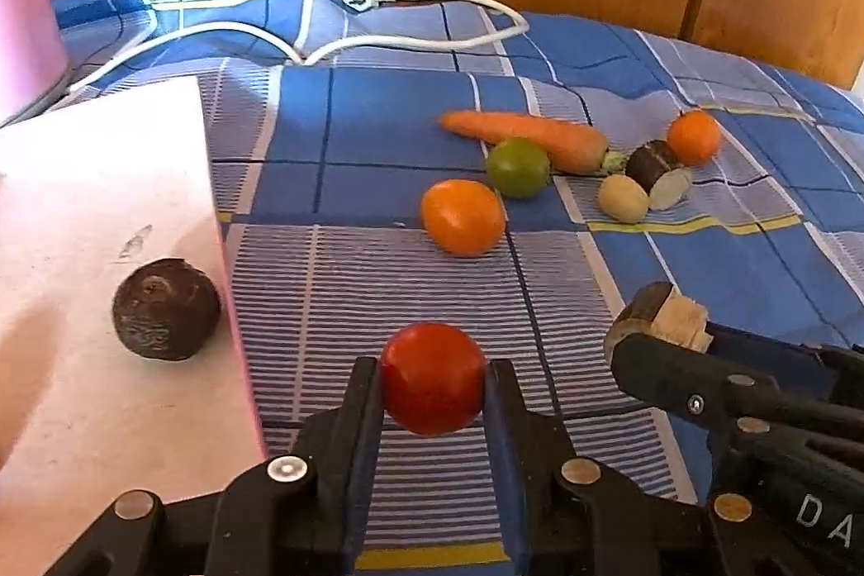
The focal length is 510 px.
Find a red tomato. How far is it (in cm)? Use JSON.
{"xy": [432, 369], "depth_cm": 11.7}
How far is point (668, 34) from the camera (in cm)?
52.7
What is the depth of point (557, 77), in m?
0.387
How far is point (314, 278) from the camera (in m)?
0.215
